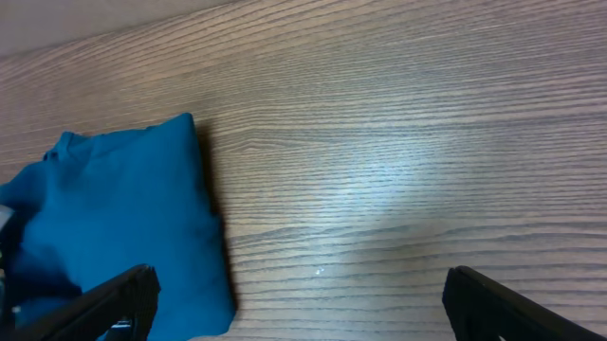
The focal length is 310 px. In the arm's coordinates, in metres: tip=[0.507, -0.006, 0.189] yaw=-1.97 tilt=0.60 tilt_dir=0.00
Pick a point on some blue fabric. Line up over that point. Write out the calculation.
Blue fabric: pixel (108, 200)
Going straight down, the gripper lands at: (357, 232)
Gap right in the image ≈ -0.242 m
Gap up in the image ≈ 0.028 m
Image right, in the arm's axes = (cos(yaw), sin(yaw)) = (cos(-1.97), sin(-1.97)) = (-0.389, -0.921)
Image up, in the arm's axes = (-sin(yaw), cos(yaw)) = (0.921, -0.389)
Move = gap right × image right + gap up × image up = -0.242 × (-0.389, -0.921) + 0.028 × (0.921, -0.389) = (0.120, 0.212) m
Target = tip + move = (0.507, -0.006) + (0.120, 0.212) = (0.627, 0.206) m
Distance to move = √(0.120² + 0.212²) = 0.244 m
Lined up before the move (within 0.02 m)? 0.244 ≥ 0.02, so no
